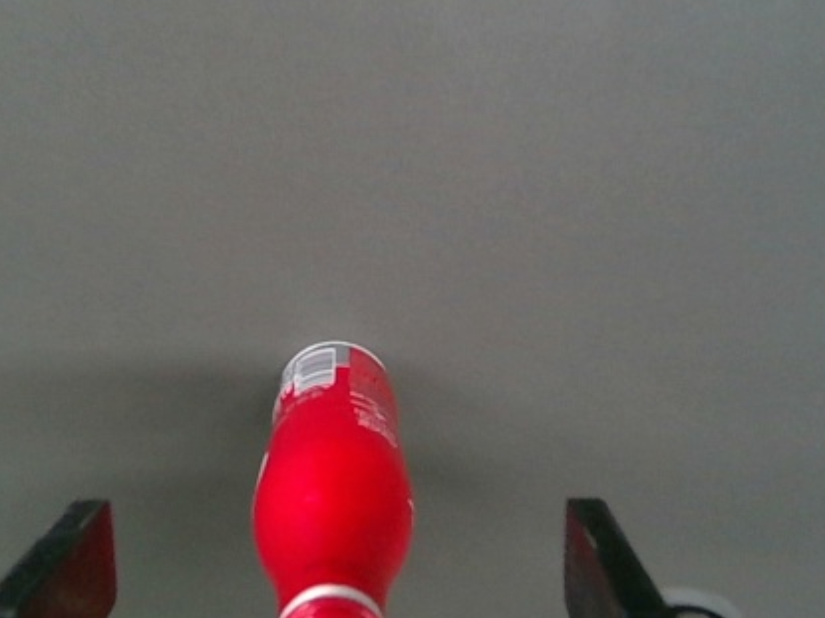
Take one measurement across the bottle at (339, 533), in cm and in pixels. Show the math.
True size ≈ 4.2 cm
Edges: (255, 533), (410, 533)
Size in pixels = 410 − 255 = 155 px
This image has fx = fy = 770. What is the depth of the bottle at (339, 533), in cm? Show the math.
Depth = focal length × true size / size in pixels = 770 × 4.2 / 155 = 20.9 cm
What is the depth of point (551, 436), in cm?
33.4
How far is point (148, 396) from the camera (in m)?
0.329
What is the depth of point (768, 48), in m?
0.305
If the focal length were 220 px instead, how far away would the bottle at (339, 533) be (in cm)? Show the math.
Depth = focal length × true size / size in pixels = 220 × 4.2 / 155 = 6.0 cm
